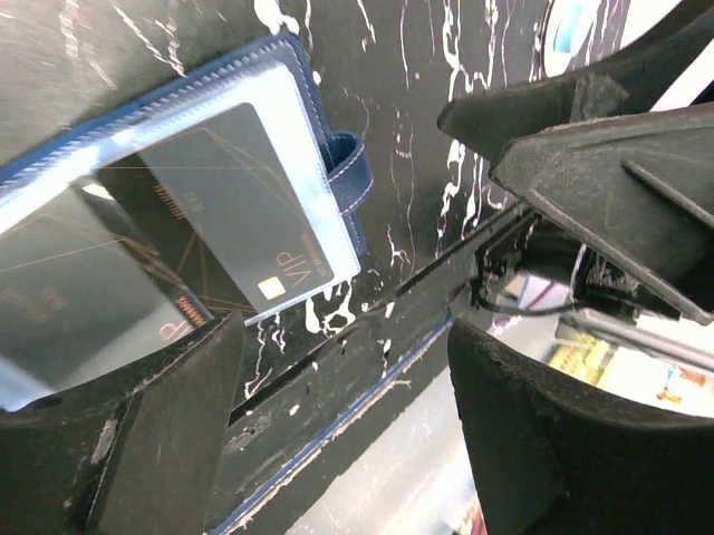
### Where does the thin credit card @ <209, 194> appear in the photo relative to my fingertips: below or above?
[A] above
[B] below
A

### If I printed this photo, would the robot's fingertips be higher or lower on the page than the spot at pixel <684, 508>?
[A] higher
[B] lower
A

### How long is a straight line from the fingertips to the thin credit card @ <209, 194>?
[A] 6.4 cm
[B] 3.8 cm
A

